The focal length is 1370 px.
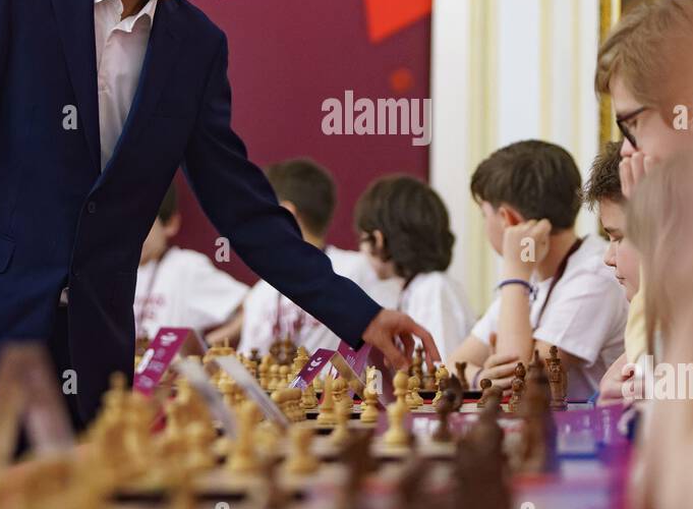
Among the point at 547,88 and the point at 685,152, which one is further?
the point at 547,88

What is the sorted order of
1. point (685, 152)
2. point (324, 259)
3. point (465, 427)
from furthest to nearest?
point (324, 259) > point (465, 427) > point (685, 152)

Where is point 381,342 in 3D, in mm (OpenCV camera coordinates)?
(69, 173, 2721)

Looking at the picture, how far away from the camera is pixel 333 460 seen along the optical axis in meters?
1.86

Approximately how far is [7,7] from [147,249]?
14.0 ft

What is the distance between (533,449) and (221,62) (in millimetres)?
1265

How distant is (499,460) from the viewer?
1.55 meters

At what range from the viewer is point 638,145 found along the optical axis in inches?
107

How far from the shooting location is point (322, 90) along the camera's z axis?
7.58 meters

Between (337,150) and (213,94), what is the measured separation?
483 cm

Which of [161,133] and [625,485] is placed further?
[161,133]

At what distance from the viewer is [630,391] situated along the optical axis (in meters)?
2.83

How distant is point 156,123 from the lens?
2.60 metres

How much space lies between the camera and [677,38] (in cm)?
267

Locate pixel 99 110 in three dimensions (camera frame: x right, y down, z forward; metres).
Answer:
(-0.46, -0.27, 2.55)

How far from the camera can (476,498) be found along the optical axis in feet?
4.51

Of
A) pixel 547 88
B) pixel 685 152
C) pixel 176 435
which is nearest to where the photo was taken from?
pixel 685 152

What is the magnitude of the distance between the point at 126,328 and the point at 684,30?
1.24 metres

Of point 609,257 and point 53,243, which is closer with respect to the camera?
point 53,243

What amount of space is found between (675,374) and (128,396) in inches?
42.0

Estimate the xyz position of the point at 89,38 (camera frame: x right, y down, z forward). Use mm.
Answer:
(-471, -395, 2498)

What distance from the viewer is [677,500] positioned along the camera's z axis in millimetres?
1194

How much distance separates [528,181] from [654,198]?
8.03 ft
